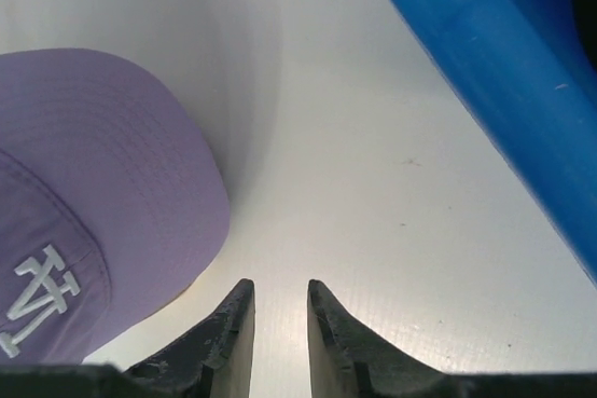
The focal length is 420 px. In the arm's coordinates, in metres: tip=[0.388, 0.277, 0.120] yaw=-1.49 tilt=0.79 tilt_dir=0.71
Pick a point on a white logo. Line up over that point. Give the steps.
White logo: at (39, 294)
Where the gripper would land: (375, 225)
Error right in the picture ≈ -0.095 m
Error up in the picture ≈ -0.013 m
Picture right, in the arm's axes = (cos(yaw), sin(yaw)) = (cos(-1.49), sin(-1.49)) = (0.081, -0.997)
Picture up, in the arm's axes = (-sin(yaw), cos(yaw)) = (0.997, 0.081)
Move = error right × picture right + error up × picture up = -0.095 × (0.081, -0.997) + (-0.013) × (0.997, 0.081) = (-0.021, 0.094) m
Target = tip + move = (0.388, 0.277) + (-0.021, 0.094) = (0.367, 0.371) m
Distance to move = √((-0.021)² + 0.094²) = 0.096 m
Lined up already (within 0.02 m)? 0.096 ≥ 0.02, so no
